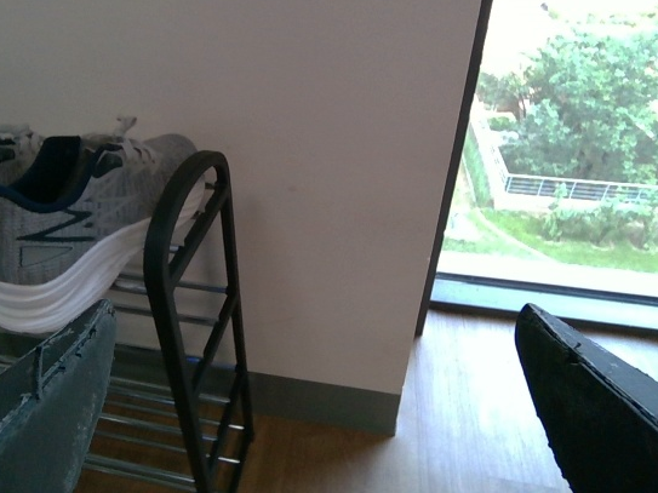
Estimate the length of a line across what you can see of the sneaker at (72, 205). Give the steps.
Real span ≈ 11.7 cm
Endpoints: (37, 155), (119, 272)
Span in pixels = sqrt((119 - 37)^2 + (272 - 155)^2) = 143 px
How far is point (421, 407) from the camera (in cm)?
91.3
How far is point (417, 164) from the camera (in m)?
0.56
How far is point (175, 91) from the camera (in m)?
0.56
